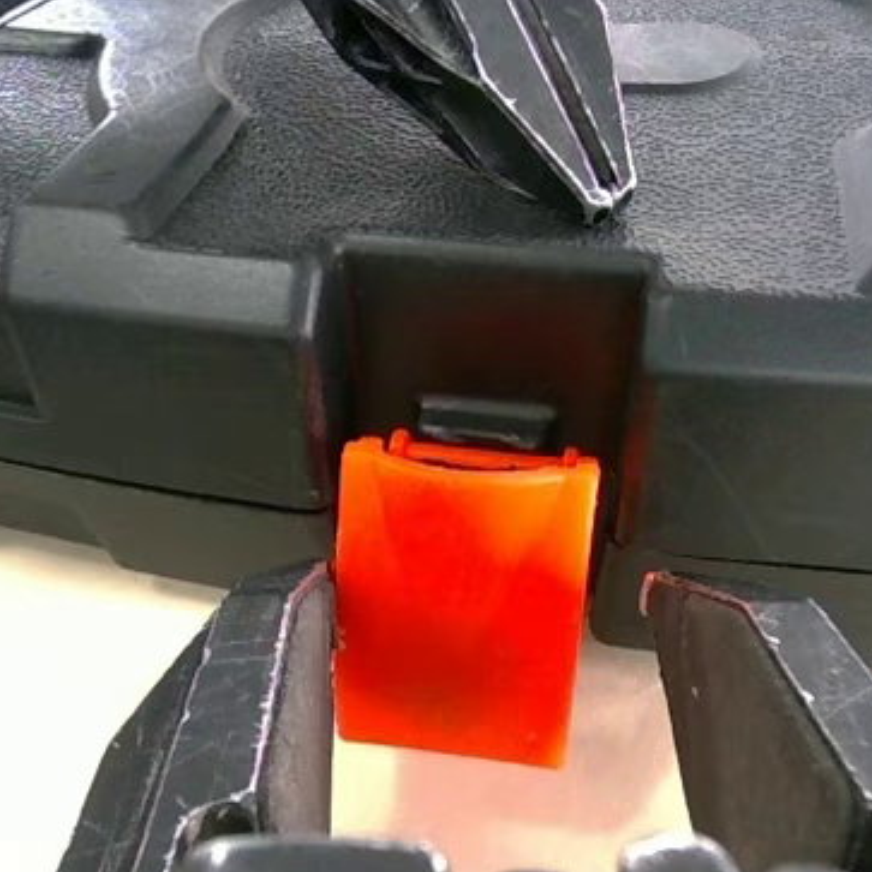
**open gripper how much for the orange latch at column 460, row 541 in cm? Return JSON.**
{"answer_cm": 2.8}

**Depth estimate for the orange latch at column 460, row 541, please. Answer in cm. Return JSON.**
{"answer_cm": 10.7}

